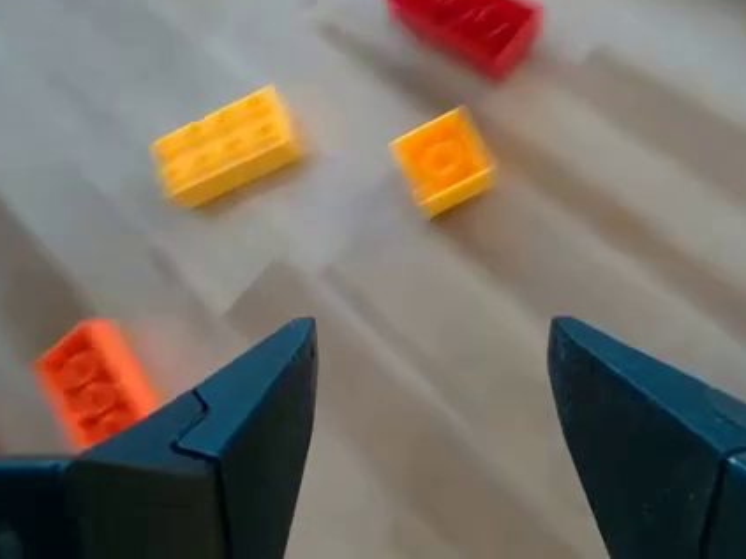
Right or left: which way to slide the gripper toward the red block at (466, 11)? right
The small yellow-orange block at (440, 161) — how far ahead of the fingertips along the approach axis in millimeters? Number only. 140
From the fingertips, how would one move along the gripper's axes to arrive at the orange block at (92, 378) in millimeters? left by 138, down by 86 and forward by 115
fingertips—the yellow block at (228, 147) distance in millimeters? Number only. 186
